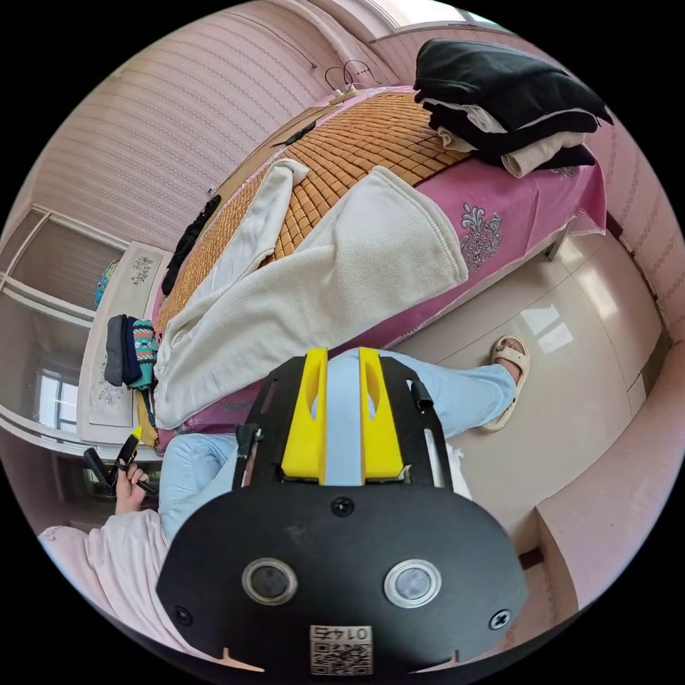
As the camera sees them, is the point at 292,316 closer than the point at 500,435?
Yes

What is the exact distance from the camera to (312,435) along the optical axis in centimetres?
6.9

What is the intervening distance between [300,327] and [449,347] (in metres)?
0.506

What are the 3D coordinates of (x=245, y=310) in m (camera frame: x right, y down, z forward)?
(-0.154, -0.061, 0.286)

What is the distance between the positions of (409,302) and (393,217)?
11.1 cm

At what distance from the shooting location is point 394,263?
0.714ft

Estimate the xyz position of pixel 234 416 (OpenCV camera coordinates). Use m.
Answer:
(-0.317, 0.193, 0.505)

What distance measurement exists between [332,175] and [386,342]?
402 millimetres

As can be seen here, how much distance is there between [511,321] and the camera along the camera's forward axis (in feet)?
1.639

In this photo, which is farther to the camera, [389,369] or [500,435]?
[500,435]

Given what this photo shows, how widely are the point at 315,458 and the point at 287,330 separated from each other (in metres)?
0.250

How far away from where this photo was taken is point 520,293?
1.607 feet

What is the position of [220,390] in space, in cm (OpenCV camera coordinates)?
(-26.0, 8.7, 36.5)

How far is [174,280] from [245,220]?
101.3 cm

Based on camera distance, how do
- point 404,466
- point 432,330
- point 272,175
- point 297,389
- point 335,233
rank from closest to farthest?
point 404,466, point 297,389, point 335,233, point 272,175, point 432,330

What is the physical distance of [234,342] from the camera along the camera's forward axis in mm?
324

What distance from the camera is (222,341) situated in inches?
13.01

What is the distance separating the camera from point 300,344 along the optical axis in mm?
301

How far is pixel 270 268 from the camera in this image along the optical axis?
0.837ft

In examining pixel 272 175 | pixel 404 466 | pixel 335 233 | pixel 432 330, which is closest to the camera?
pixel 404 466

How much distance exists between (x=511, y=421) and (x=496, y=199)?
585 millimetres

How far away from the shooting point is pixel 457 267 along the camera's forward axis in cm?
21.8
